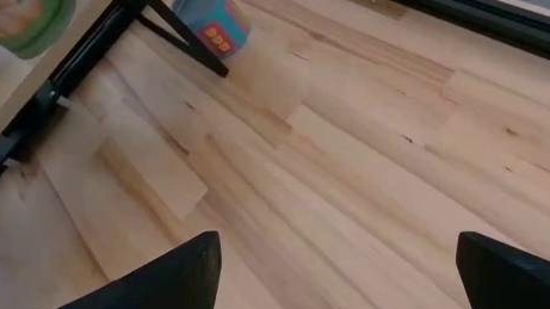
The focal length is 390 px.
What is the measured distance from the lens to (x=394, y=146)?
0.31 m

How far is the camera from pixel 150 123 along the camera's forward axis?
463 mm

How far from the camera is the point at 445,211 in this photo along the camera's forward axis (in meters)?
0.27

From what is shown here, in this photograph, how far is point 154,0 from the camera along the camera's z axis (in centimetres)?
34.7

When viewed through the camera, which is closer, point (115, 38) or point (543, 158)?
point (543, 158)

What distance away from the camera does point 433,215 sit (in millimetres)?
272

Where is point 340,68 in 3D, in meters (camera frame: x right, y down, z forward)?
(0.063, -0.081, 0.370)

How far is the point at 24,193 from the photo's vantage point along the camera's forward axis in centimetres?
52.0

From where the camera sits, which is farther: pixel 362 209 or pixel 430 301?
pixel 362 209

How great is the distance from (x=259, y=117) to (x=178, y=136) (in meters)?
0.10

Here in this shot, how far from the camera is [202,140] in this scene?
0.41m

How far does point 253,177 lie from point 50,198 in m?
0.28

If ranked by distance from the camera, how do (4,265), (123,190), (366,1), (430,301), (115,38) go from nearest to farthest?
(430,301) < (366,1) < (123,190) < (4,265) < (115,38)

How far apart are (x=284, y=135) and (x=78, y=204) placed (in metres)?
0.26

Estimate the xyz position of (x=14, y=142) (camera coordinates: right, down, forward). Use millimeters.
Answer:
(-347, -15, 551)

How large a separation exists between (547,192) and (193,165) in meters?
0.31

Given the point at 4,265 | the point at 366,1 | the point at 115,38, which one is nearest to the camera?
the point at 366,1

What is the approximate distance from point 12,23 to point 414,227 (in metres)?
0.32

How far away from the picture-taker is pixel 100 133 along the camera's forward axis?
500 millimetres

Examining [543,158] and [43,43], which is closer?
[543,158]

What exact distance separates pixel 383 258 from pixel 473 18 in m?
0.21

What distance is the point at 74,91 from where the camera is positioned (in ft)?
1.87

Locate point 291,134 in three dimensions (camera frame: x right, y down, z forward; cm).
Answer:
(1.6, -1.8, 36.3)
